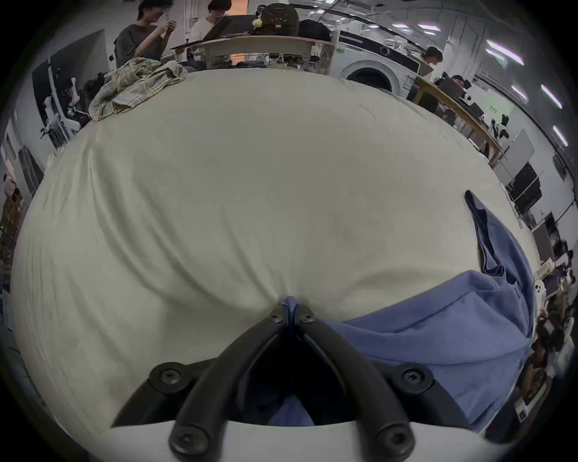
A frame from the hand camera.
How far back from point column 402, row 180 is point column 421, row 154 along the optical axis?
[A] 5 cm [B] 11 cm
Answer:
A
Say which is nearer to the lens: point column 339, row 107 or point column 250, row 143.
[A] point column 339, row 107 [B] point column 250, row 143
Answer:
B
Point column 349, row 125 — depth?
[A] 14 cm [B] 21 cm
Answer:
B
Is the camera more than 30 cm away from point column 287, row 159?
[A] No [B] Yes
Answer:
A
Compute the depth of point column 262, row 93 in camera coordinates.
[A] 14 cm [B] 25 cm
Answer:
B
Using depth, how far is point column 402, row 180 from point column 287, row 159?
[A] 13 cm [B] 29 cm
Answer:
A
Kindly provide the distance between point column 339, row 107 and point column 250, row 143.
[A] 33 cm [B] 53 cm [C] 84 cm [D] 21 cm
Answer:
D
